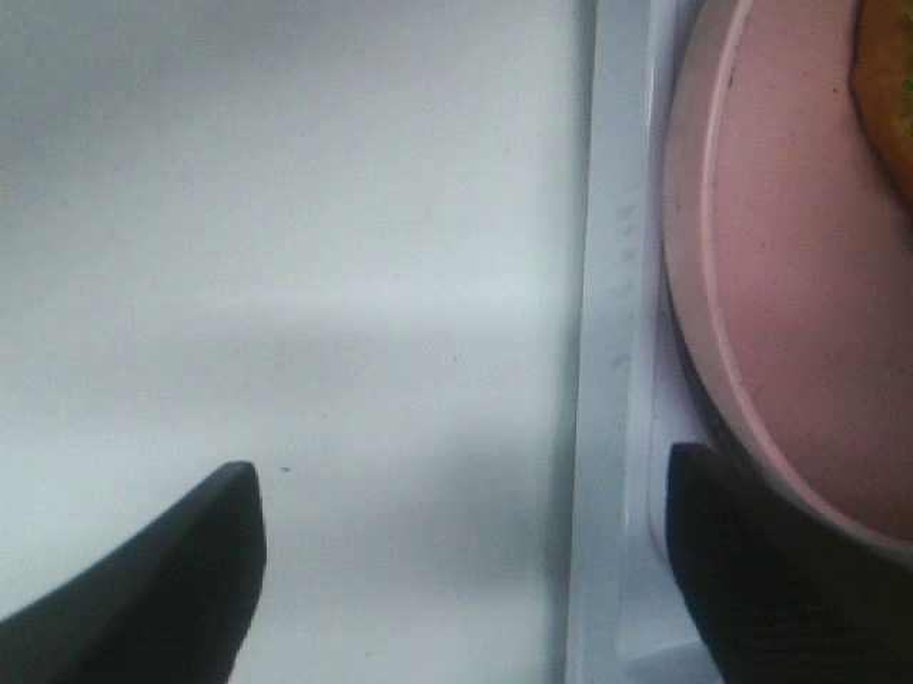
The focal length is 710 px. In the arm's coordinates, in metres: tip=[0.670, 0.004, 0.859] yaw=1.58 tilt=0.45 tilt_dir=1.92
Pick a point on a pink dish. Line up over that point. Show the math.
Pink dish: at (798, 285)
Spot straight below the gripper: (306, 354)
Offset right in the image ~ 0.125 m
Offset up in the image ~ 0.022 m
Image right, in the arm's axes = (cos(yaw), sin(yaw)) = (cos(1.58), sin(1.58)) = (-0.009, 1.000)
Image up, in the arm's axes = (-sin(yaw), cos(yaw)) = (-1.000, -0.009)
Move = offset right * image right + offset up * image up = 0.125 * (-0.009, 1.000) + 0.022 * (-1.000, -0.009) = (-0.023, 0.125) m
Target = tip + move = (0.670, 0.004) + (-0.023, 0.125) = (0.647, 0.129) m
Length of the move = sqrt((-0.023)**2 + 0.125**2) = 0.127 m
Lined up before moving (within 0.02 m)? 0.127 >= 0.02, so no
